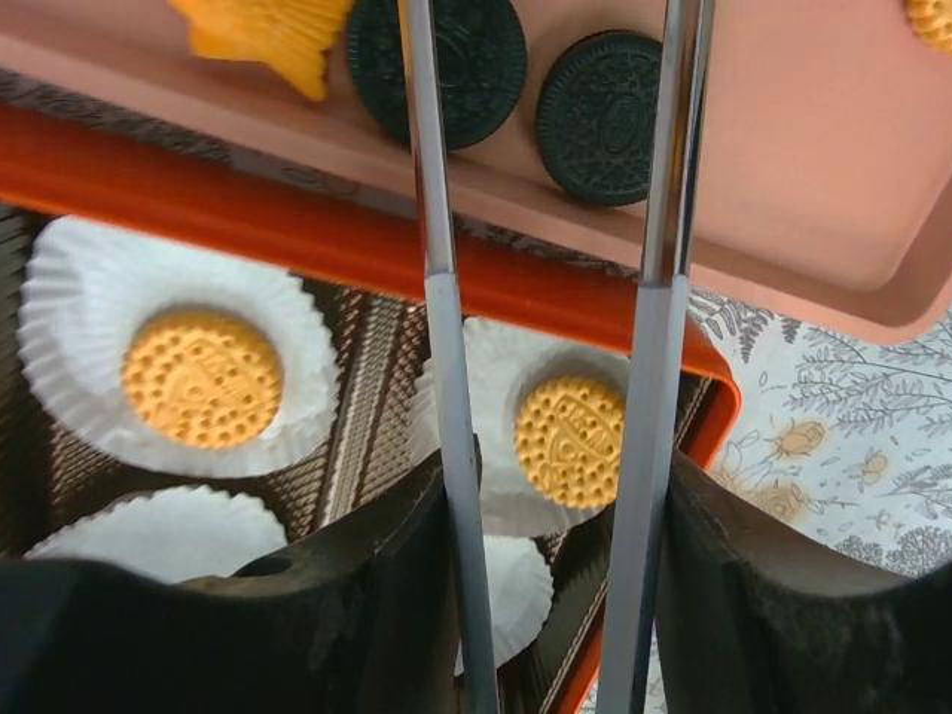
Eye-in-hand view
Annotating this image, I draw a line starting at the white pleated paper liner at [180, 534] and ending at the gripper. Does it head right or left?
right
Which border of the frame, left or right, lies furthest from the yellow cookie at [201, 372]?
right
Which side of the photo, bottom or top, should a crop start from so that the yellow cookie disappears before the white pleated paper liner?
top
